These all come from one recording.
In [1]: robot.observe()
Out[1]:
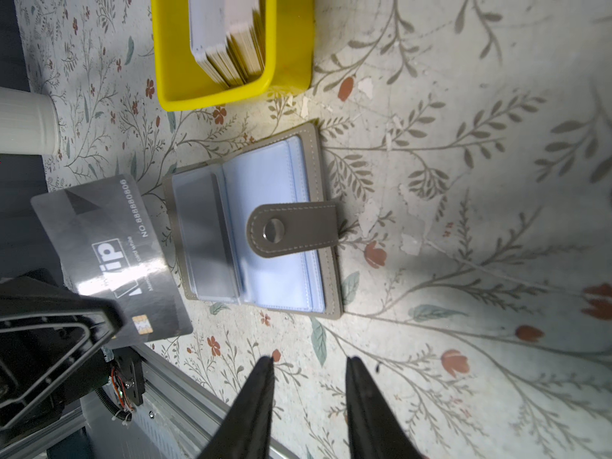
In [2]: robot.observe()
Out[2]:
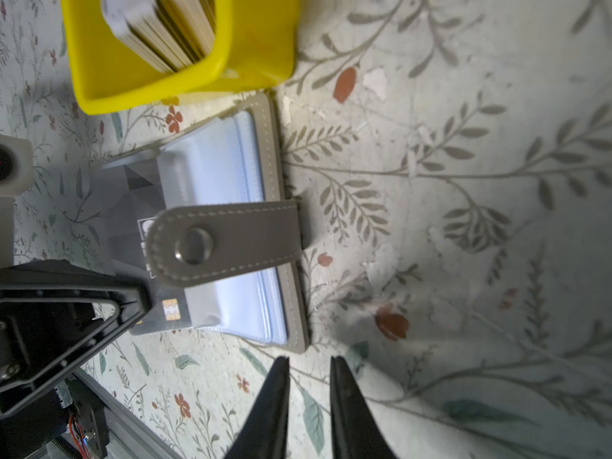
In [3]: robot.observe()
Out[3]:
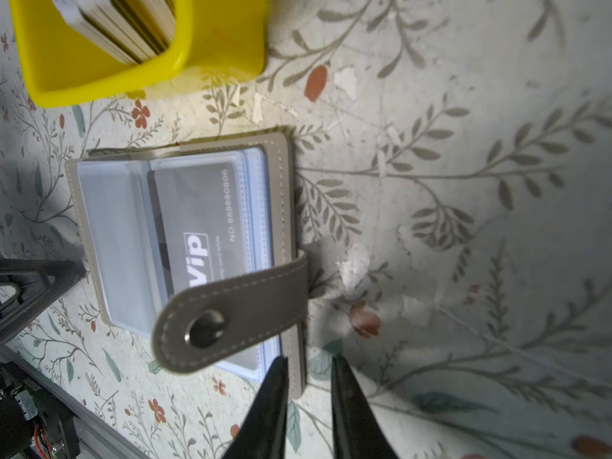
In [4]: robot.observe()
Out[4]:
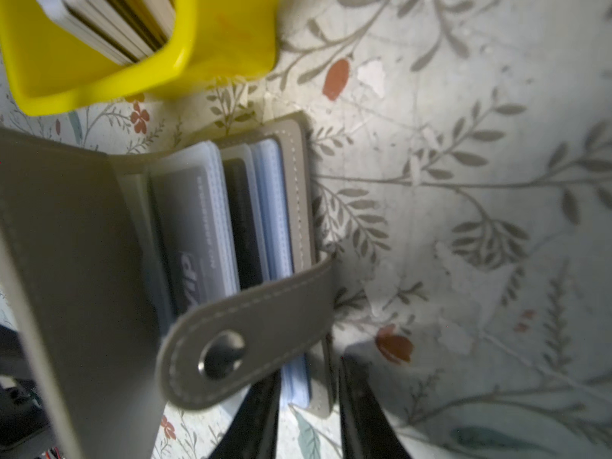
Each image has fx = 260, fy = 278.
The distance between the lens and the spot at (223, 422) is 14.5 centimetres.
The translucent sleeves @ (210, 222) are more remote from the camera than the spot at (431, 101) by 2.7 centimetres.
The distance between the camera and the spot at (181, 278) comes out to 11.2 centimetres.
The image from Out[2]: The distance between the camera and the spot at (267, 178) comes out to 10.3 centimetres.
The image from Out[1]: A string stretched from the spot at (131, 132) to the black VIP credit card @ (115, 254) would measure 19.7 centimetres.
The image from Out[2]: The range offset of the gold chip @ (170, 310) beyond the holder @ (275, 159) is 4.0 centimetres.
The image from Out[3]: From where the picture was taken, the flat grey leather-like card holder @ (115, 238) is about 14.9 centimetres away.
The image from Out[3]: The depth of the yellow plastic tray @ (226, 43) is 7.1 centimetres.
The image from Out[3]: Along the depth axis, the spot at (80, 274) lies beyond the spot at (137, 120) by 7.3 centimetres.
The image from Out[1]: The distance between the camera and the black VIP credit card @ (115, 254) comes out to 13.2 centimetres.
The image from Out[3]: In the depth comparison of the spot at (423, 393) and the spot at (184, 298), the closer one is the spot at (184, 298).
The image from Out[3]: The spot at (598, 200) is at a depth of 5.9 centimetres.
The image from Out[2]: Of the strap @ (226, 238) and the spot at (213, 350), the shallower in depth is the strap @ (226, 238).
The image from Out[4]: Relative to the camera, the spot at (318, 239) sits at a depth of 9.0 centimetres.
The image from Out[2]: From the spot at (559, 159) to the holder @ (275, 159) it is 8.5 centimetres.
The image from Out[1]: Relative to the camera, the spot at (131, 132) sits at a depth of 27.2 centimetres.
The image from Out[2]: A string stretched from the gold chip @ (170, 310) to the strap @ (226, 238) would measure 9.3 centimetres.
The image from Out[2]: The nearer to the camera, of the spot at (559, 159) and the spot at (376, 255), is the spot at (559, 159).
